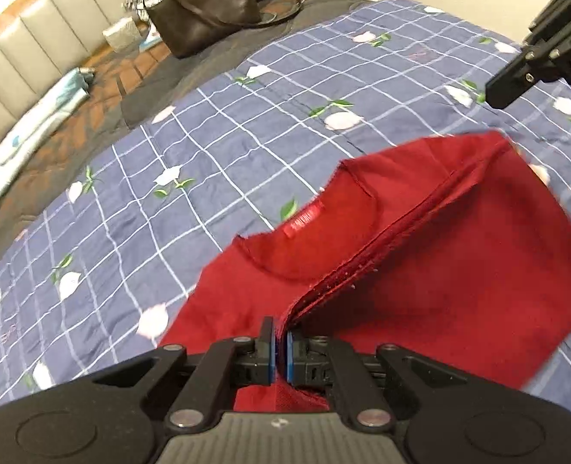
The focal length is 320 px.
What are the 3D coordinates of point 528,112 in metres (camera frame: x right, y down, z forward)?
(0.394, -0.201, 0.381)

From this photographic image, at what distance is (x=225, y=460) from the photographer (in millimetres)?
45

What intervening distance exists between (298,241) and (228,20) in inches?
29.44

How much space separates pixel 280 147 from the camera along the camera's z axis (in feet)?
1.458

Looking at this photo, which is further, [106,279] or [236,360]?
[106,279]

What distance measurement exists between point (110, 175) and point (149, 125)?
13.1cm

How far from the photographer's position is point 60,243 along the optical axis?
0.482 m

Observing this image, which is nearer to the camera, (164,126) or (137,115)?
(164,126)

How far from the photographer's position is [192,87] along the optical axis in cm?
68.6

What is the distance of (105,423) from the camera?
0.162 ft

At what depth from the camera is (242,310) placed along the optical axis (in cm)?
34.3

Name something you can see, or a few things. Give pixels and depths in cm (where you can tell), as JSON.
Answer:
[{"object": "blue floral check quilt", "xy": [235, 131], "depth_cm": 48.9}, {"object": "red t-shirt", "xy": [472, 260]}]

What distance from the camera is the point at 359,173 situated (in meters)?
0.389

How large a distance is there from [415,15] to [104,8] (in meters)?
1.319

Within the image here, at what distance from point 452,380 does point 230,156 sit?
0.439 meters

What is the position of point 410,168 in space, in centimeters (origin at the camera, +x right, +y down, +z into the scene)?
(15.5, -8.1, 37.2)

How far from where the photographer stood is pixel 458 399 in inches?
2.33

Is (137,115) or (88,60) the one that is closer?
(137,115)
